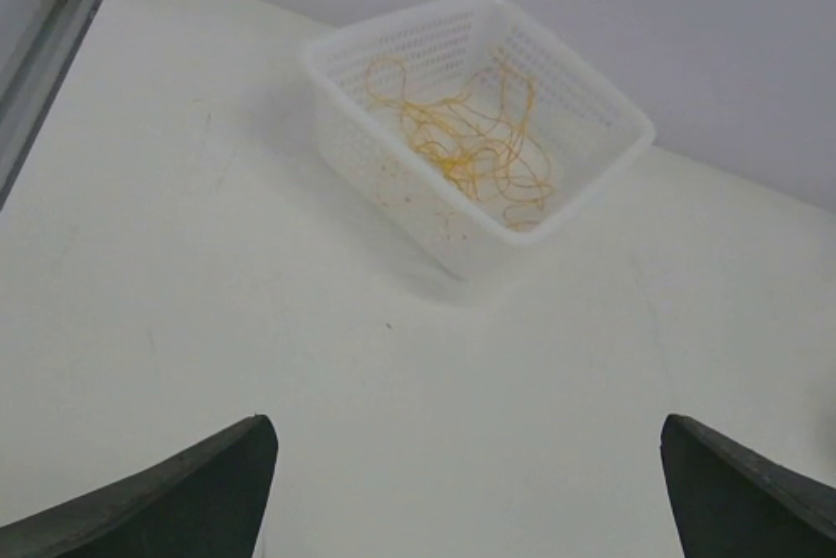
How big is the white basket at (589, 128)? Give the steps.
Actual size ≈ 25.9 cm
Opposite edges: (357, 24), (572, 215)
Size in the image = √((572 − 357)² + (215 − 24)²) = 288 px
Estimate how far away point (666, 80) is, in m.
0.869
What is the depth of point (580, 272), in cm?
70.8
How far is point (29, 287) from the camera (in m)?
0.446
